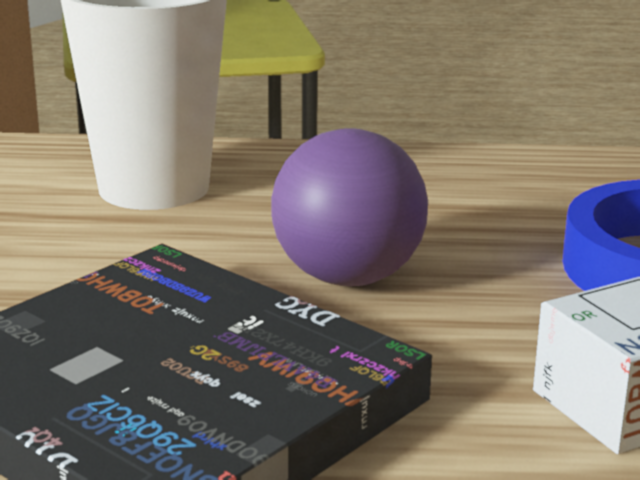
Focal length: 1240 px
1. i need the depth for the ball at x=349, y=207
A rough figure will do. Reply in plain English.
491 mm or so.
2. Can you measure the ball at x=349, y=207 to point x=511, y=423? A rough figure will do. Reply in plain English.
My estimate is 111 mm.
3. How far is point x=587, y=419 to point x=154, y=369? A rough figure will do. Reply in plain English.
It comes to 151 mm.
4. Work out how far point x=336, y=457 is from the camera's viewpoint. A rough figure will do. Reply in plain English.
Estimated at 410 mm.
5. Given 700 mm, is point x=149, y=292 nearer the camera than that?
yes
